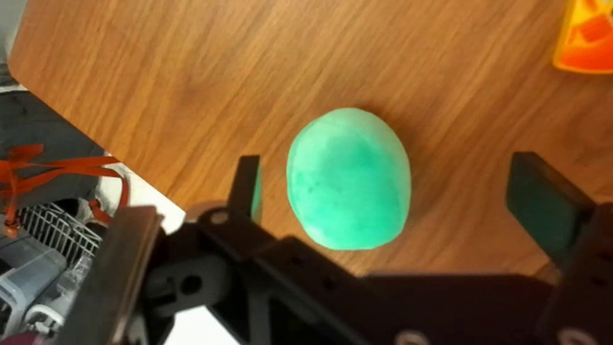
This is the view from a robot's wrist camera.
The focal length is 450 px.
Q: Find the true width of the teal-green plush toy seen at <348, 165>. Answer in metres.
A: The span of the teal-green plush toy seen at <348, 165> from edge to edge is 0.060m.
